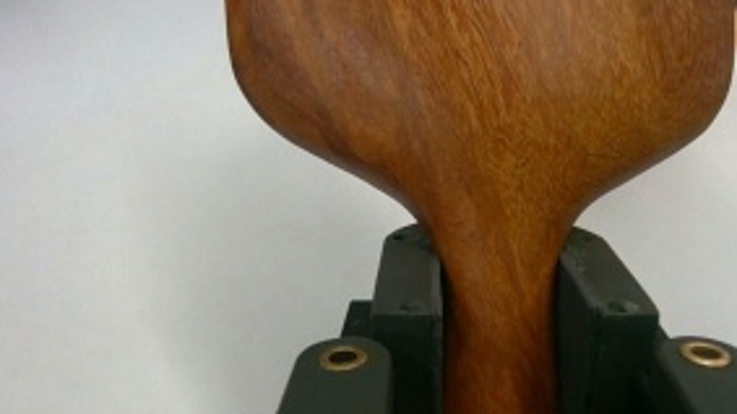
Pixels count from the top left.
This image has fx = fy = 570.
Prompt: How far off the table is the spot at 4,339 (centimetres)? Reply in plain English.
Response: Measured up from the table, the spot at 4,339 is at 0.0 cm.

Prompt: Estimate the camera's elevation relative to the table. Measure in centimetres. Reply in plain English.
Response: The lens's height over the table is 17.0 cm.

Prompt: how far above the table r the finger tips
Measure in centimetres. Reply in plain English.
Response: To bring its tips level with the table, the hand must descend 8.0 cm.

